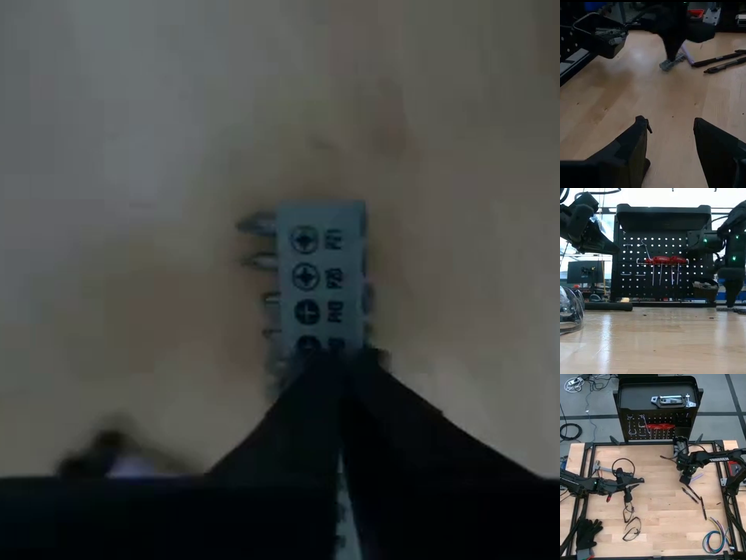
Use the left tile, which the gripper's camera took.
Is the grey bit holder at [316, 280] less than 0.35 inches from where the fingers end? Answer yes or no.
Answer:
no
